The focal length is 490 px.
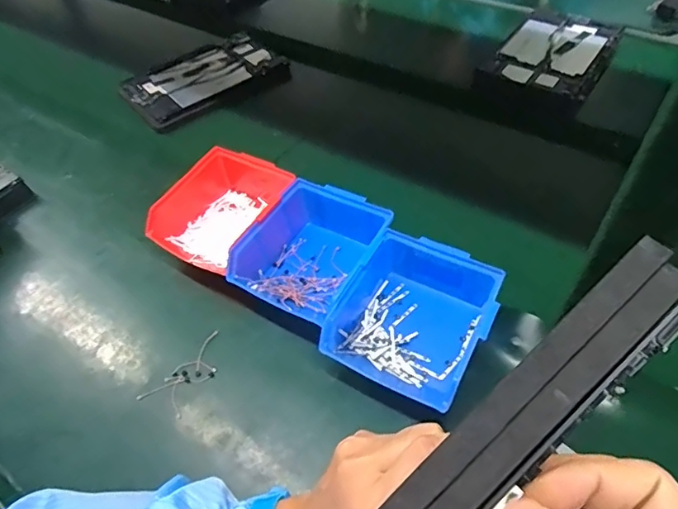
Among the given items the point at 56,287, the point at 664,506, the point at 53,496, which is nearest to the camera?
the point at 664,506

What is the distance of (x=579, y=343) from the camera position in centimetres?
16.8

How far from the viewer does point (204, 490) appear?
1.069ft

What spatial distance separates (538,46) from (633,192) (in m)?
0.583

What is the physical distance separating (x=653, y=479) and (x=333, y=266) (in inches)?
15.32

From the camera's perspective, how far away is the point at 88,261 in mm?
573

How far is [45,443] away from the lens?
440 mm

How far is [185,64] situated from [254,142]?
26.9cm

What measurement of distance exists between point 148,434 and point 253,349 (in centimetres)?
11.9

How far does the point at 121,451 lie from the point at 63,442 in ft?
0.183

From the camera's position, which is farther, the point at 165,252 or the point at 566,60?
the point at 566,60

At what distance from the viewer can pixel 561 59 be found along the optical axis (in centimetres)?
74.2

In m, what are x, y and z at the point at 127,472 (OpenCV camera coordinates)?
(-0.184, 0.190, 0.426)

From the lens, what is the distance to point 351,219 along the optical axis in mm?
576

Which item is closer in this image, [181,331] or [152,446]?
[152,446]

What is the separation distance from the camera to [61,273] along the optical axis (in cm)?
56.8

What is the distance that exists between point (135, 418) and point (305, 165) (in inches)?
15.46

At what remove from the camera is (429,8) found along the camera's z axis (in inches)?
56.54

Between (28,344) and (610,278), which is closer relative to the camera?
(610,278)

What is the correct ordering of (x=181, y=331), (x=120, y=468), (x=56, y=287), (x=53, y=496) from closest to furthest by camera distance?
(x=53, y=496) < (x=120, y=468) < (x=181, y=331) < (x=56, y=287)

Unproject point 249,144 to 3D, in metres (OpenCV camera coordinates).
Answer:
(-0.128, -0.158, 0.701)

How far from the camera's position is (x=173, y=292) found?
53.5 cm

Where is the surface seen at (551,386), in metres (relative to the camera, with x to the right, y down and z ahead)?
(0.072, 0.045, 0.166)
